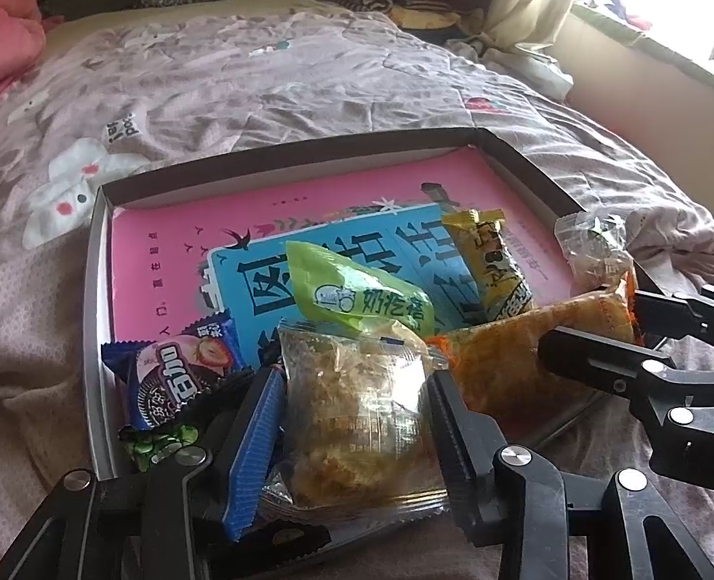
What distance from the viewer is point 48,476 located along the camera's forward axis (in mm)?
123

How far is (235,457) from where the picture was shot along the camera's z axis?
7.7 centimetres

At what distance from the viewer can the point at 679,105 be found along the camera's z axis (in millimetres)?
1068

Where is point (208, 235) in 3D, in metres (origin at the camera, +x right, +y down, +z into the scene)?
(-0.090, -0.032, 0.228)

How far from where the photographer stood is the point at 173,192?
23.6 centimetres

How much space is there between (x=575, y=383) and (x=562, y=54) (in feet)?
6.33

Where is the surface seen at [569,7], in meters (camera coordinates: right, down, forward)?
(0.846, -1.112, 1.121)

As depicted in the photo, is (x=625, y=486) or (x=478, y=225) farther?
(x=478, y=225)

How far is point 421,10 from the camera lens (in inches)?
55.13

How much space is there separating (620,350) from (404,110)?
1.200 ft

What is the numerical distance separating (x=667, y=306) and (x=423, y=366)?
0.13 m

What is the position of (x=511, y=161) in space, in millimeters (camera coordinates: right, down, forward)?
(126, -104, 296)

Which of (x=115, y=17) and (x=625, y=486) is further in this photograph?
(x=115, y=17)

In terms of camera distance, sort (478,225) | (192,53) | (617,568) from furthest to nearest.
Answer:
(192,53), (478,225), (617,568)

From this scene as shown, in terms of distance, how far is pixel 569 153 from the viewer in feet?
1.15

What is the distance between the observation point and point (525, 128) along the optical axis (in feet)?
1.31

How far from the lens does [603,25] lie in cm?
122.3

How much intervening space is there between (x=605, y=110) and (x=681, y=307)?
173.4 cm

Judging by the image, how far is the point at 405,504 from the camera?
0.11 meters

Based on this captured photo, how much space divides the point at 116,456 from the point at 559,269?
0.27 m

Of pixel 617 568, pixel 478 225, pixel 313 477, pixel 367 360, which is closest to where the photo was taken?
pixel 617 568

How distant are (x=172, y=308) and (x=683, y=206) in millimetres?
481

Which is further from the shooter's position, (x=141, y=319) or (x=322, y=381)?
(x=141, y=319)
